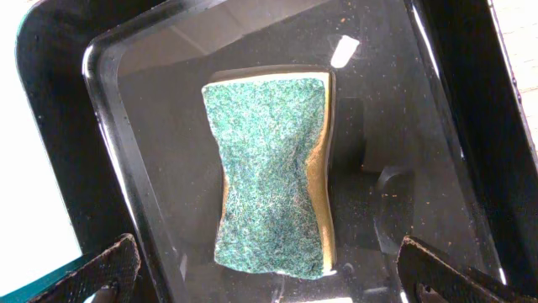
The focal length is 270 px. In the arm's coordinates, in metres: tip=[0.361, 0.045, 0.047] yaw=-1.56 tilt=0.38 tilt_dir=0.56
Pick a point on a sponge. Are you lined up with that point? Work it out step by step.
Sponge: pixel (269, 168)
Spot straight below the gripper: (278, 222)
Offset right in the image ~ -0.004 m
Offset up in the image ~ 0.024 m
Image right, in the arm's axes = (cos(yaw), sin(yaw)) = (cos(-1.56), sin(-1.56)) = (0.011, -1.000)
Image up, in the arm's axes = (-sin(yaw), cos(yaw)) = (1.000, 0.011)
Move = offset right * image right + offset up * image up = -0.004 * (0.011, -1.000) + 0.024 * (1.000, 0.011) = (0.024, 0.004) m
Goal = tip + move = (0.361, 0.045) + (0.024, 0.004) = (0.385, 0.049) m
Distance to move = sqrt(0.024**2 + 0.004**2) = 0.024 m
Lined up (within 0.02 m)? 0.024 >= 0.02, so no
